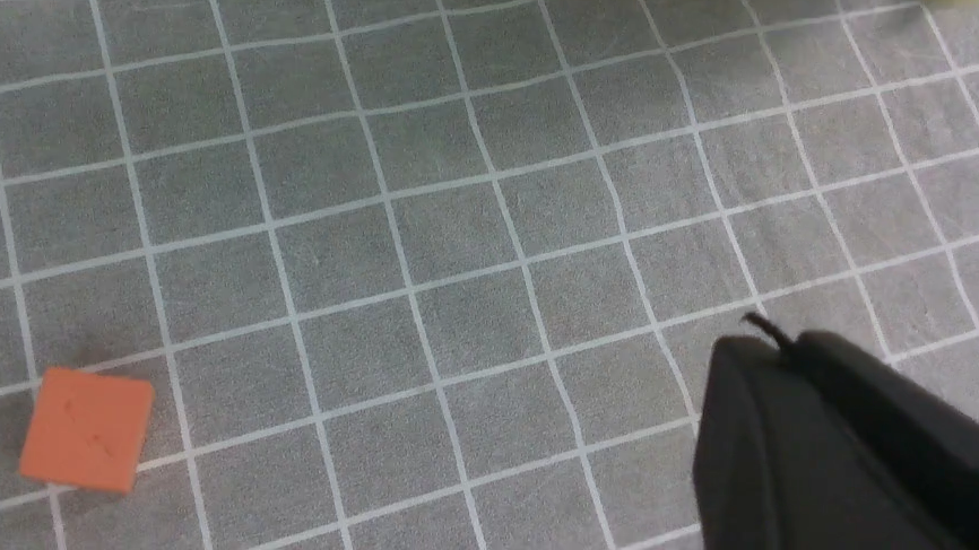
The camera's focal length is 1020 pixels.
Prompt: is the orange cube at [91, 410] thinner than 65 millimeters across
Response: yes

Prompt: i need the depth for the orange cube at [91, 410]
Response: 345 millimeters

